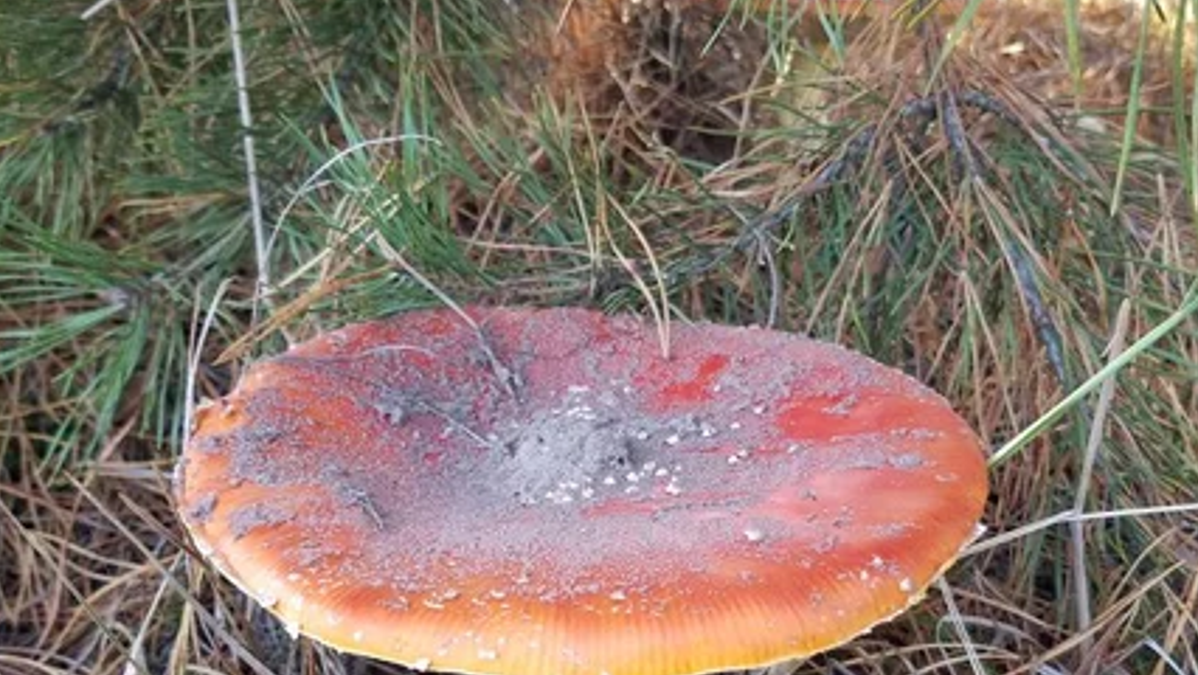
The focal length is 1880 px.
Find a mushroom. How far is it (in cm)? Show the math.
Location: (577, 507)
Edge pixels: (178, 496), (977, 513)
Size in the image = √((977 - 178)² + (513 - 496)²) = 799 px
Real size ≈ 16.3 cm
Distance from the camera = focal length · real size / size in the image = 1880 · 16.3 / 799 = 38.4 cm
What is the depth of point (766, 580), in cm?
34.8
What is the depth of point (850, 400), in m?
0.410
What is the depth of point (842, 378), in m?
0.417
